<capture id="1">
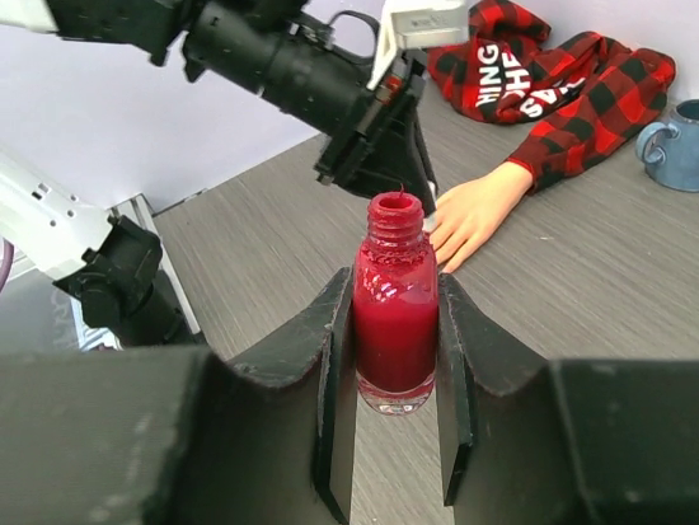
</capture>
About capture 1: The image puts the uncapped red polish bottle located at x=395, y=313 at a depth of 108 millimeters.
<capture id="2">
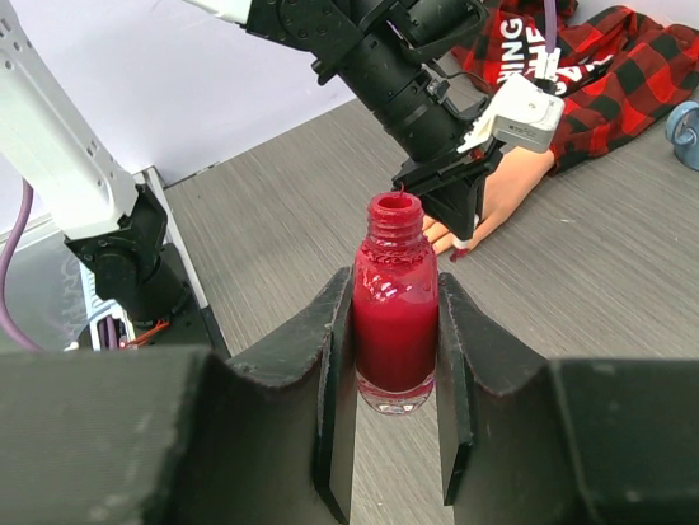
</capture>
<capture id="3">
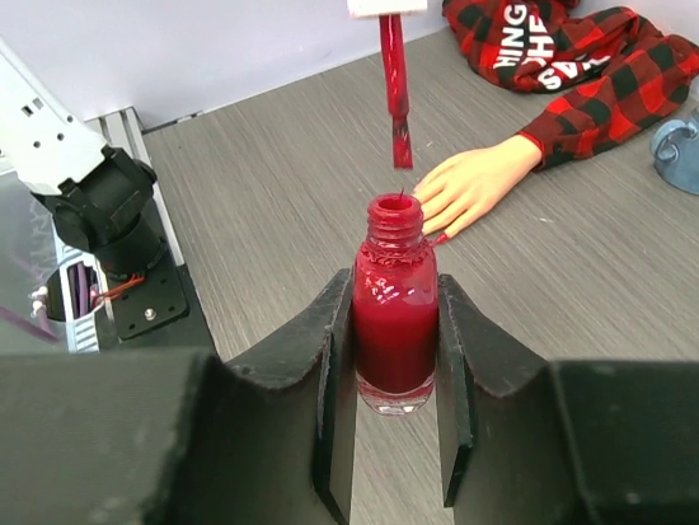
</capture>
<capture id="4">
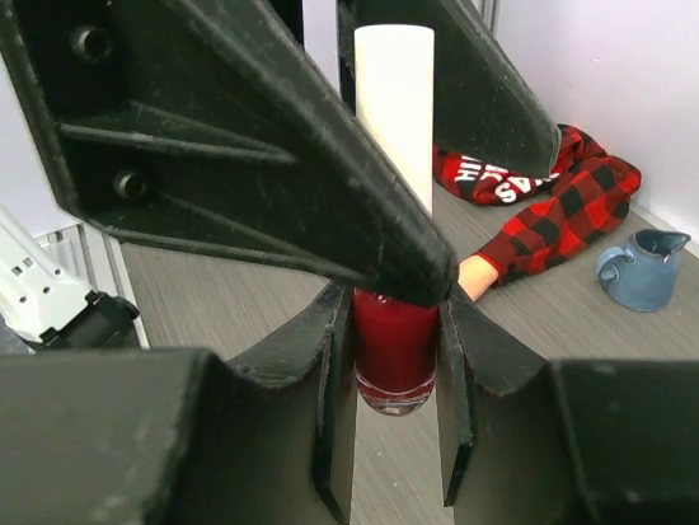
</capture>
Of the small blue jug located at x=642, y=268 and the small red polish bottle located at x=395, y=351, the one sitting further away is the small blue jug.
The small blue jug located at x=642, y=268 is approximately 100 millimeters in width.
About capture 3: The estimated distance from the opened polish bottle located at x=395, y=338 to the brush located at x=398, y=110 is 50 millimeters.
